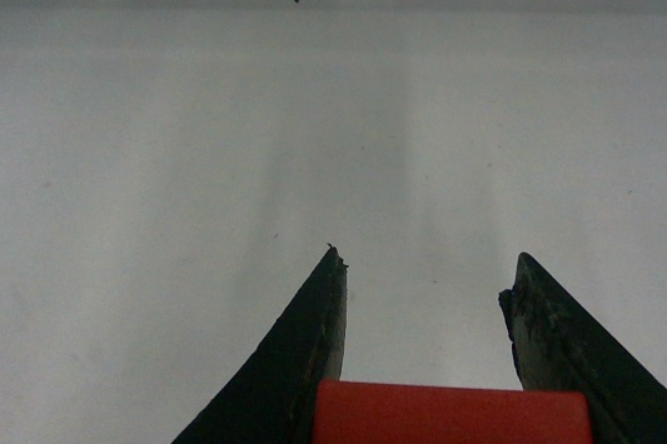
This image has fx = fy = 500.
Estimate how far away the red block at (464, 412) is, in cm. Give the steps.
Real span ≈ 3.7 cm
Edges: (315, 412), (587, 412)
Span in the image = 587 - 315 = 272 px
Depth = focal length * real span / span in the image = 500 * 3.7 / 272 = 6.8 cm
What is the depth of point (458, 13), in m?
0.334
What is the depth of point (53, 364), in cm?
19.8
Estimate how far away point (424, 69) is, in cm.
29.9
